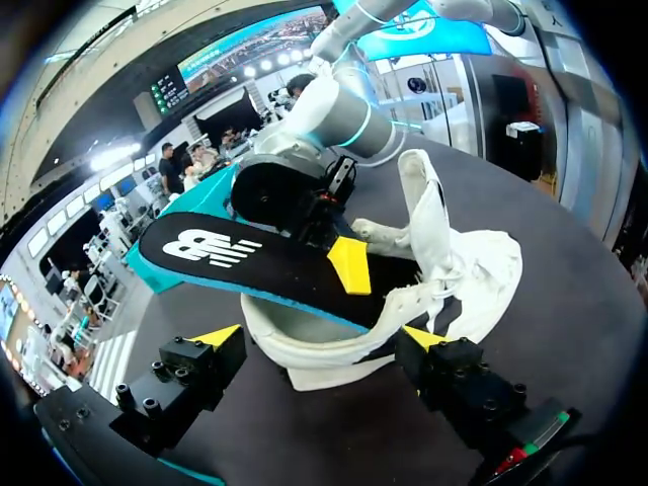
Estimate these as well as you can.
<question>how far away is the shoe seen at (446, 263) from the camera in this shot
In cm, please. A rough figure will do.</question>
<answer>13</answer>
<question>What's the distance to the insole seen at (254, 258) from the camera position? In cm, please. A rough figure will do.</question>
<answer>13</answer>
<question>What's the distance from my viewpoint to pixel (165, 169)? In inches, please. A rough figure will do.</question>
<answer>114</answer>
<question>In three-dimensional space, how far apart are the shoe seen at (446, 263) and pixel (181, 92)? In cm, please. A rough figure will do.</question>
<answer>704</answer>
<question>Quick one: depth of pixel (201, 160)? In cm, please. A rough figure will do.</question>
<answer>282</answer>
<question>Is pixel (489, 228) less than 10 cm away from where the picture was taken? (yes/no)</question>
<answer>no</answer>
